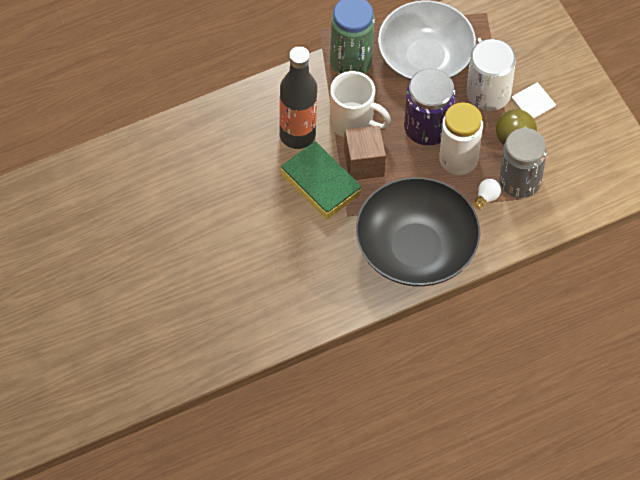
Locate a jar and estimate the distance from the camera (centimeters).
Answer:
[461, 138], 478.9 centimeters

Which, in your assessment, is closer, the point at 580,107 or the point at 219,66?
the point at 580,107

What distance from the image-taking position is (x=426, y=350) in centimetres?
577.1

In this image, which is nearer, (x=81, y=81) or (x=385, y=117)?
(x=385, y=117)

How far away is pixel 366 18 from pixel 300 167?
26.4 cm

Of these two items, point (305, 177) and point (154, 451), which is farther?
point (154, 451)

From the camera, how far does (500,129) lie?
4873 millimetres

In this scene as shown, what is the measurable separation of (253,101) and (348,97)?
0.515ft

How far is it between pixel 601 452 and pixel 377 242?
104.5cm

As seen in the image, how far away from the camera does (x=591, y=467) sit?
5.652 metres

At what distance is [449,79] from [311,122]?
0.233 m

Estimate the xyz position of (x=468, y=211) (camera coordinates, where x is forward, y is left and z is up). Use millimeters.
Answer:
(4805, -237, 46)

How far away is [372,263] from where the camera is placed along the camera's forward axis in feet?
15.631

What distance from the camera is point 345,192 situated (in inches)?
190.22

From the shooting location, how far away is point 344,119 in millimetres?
4870

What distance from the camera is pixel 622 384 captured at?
5742 millimetres

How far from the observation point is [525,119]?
15.962 ft

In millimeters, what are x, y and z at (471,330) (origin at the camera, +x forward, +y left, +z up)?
(5795, -292, -174)

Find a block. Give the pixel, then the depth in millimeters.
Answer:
(364, 152), 4827 millimeters
